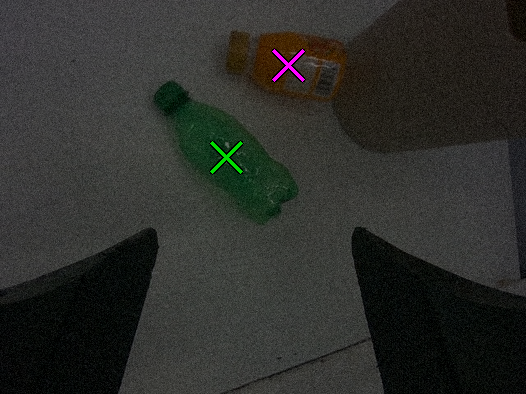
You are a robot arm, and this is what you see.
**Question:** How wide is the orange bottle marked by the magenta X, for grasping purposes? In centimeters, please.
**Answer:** I'd say 6.0 cm.

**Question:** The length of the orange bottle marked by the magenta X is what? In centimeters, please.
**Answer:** It's about 11.7 cm long.

